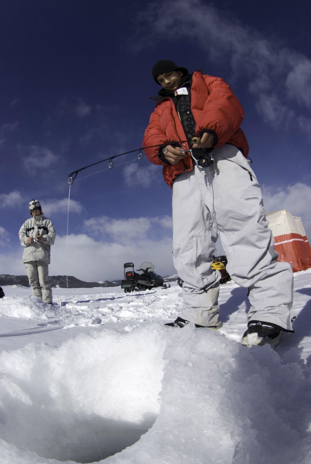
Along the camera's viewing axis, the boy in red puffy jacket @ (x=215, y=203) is 1.53m out.
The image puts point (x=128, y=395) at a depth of 1.00m.
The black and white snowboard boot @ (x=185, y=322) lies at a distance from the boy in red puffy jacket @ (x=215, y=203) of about 0.60m.
